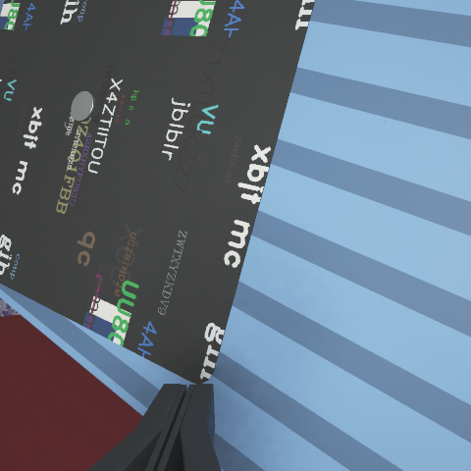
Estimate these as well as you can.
The TCP reaches the coin after a tool-frame translation of 11 cm left, 12 cm up and 16 cm forward.
Reaching pixel (x=360, y=415) means the fingers travel 7 cm right, 3 cm down and 3 cm forward.
For the TCP to aim directly at pixel (x=183, y=3), the required in-plane correction is 3 cm left and 19 cm up.
Measured in the wrist cam image, pixel (x=315, y=438)'s vertical distance from the end effector's aim line is 5 cm down.
For the fingers to line up with pixel (x=315, y=438), the hand should shift 5 cm right.
